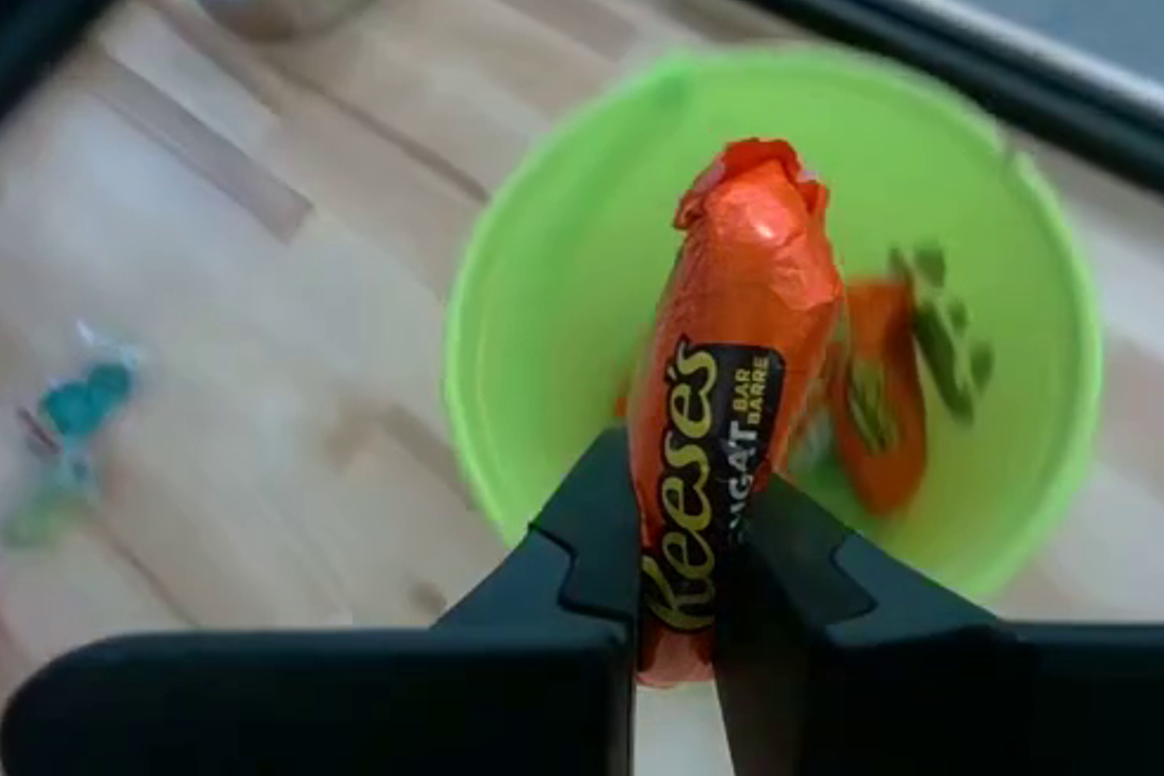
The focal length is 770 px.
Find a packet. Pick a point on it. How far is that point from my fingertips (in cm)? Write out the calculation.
Where the fingertips would meet: pixel (689, 479), depth ≈ 10.9 cm
Packet: pixel (725, 431), depth ≈ 7.9 cm
Forward = object depth - fingertip depth = 7.9 - 10.9 = -3.0 cm
Right of the fingertips ≈ 0.1 cm
Down from the fingertips ≈ -1.0 cm
Straight-line distance = √(forward² + right² + down²) = √((-3.0)² + 0.1² + (-1.0)²) = 3.2 cm
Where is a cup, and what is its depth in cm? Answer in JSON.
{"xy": [573, 280], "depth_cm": 23.4}
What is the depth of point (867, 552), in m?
0.070
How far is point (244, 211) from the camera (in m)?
0.364
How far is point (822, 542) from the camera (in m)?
0.072
